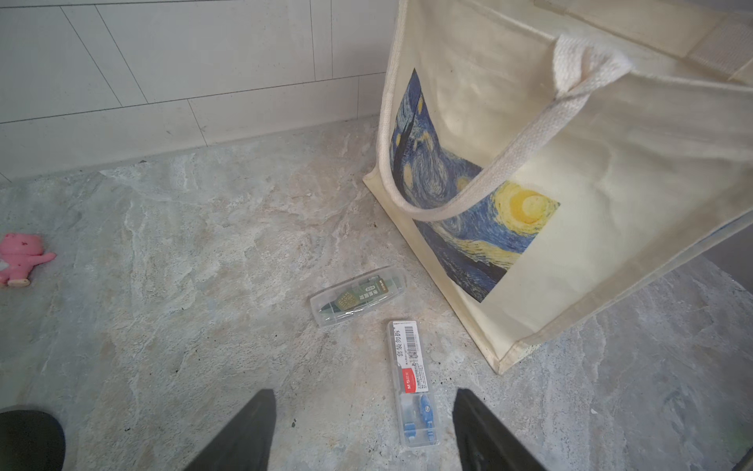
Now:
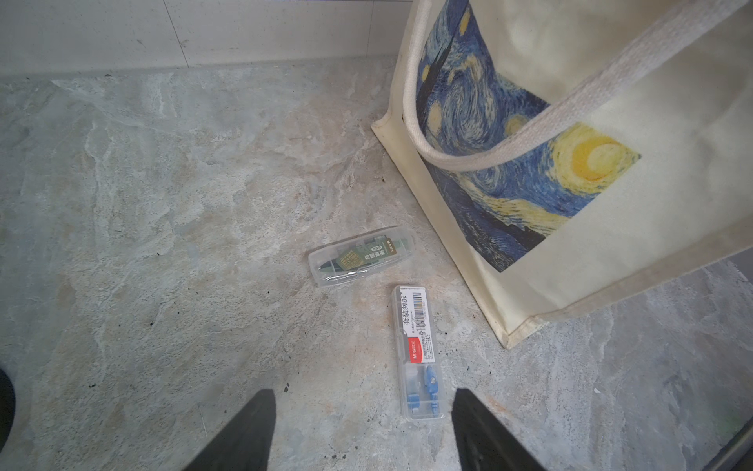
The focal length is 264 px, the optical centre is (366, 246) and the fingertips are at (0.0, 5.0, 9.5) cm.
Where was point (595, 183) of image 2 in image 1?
[532, 226]
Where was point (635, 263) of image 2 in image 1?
[581, 288]
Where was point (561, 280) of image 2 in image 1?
[529, 307]
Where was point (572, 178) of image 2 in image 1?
[514, 222]
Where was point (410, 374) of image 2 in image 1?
[405, 403]
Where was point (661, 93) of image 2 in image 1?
[559, 158]
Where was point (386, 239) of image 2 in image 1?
[378, 279]
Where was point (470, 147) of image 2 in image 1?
[435, 200]
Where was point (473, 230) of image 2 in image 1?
[451, 267]
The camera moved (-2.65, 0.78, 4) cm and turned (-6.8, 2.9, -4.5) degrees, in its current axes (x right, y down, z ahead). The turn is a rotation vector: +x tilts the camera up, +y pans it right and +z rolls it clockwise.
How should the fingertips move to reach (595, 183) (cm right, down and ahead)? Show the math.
Same point in image 1: (532, 226)
Lens distortion: small
With the camera's turn undone = (532, 226) rotated by (6.8, -2.9, 4.5) degrees = (518, 208)
Shift in x = 518 - 595 = -77 px
Pixels from centre = 518 - 366 = 152 px
Depth = (focal length * move right - pixels from centre * move ahead) / shift = (264 * (-2.65) - 152 * 4) / (-77) = (-699.6 - 608) / (-77) = -1307.6 / (-77) = 17.0 cm
Right of the camera ≈ 14.9 cm
Down from the camera ≈ -3.8 cm
From the fingertips = (right, down, depth) - fingertips = (14.9, -3.8, 17.0) - (0.0, 5.0, 9.5) = (14.9, -8.8, 7.5) cm
Between the fingers? no
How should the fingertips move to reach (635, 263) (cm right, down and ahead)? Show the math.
Same point in image 1: (581, 288)
Lens distortion: small
With the camera's turn undone = (581, 288) rotated by (6.8, -2.9, 4.5) degrees = (554, 271)
Shift in x = 554 - 635 = -81 px
Pixels from centre = 554 - 366 = 188 px
Depth = (focal length * move right - pixels from centre * move ahead) / shift = (264 * (-2.65) - 188 * 4) / (-81) = (-699.6 - 752) / (-81) = -1451.6 / (-81) = 17.9 cm
Right of the camera ≈ 18.3 cm
Down from the camera ≈ 1.0 cm
From the fingertips = (right, down, depth) - fingertips = (18.3, 1.0, 17.9) - (0.0, 5.0, 9.5) = (18.3, -4.0, 8.4) cm
Between the fingers? no
